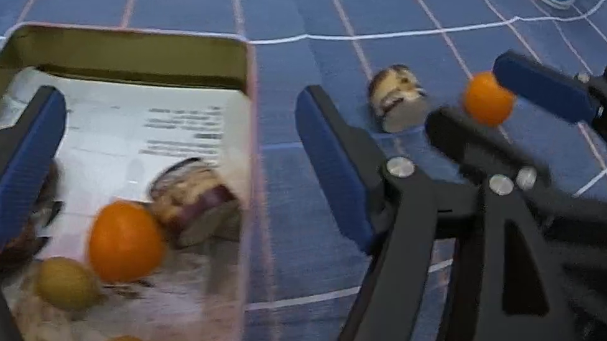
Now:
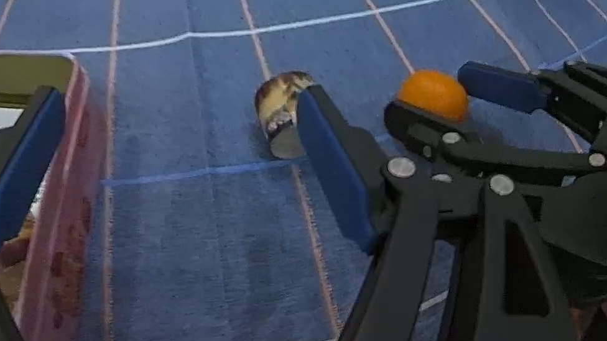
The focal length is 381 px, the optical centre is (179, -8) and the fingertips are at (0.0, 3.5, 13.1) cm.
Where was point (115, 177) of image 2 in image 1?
[264, 143]
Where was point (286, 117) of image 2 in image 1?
[399, 95]
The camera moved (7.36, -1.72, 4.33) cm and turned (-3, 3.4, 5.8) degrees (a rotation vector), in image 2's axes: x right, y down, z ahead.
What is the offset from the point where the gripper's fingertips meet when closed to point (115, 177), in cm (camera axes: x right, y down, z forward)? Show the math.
In image 1: (264, 143)
Lens distortion: too large to triangulate
Depth ~ 16.4 cm
Right of the camera ~ -3.0 cm
Down from the camera ~ 8.8 cm
From the fingertips = (right, down, depth) - fingertips = (-3.0, 8.8, 16.4) - (0.0, 3.5, 13.1) = (-3.0, 5.3, 3.3) cm
Between the fingers? no
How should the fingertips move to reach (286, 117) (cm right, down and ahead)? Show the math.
In image 1: (399, 95)
Lens distortion: too large to triangulate
Depth ~ 15.3 cm
Right of the camera ~ 4.6 cm
Down from the camera ~ 5.4 cm
From the fingertips = (right, down, depth) - fingertips = (4.6, 5.4, 15.3) - (0.0, 3.5, 13.1) = (4.6, 1.9, 2.2) cm
Between the fingers? no
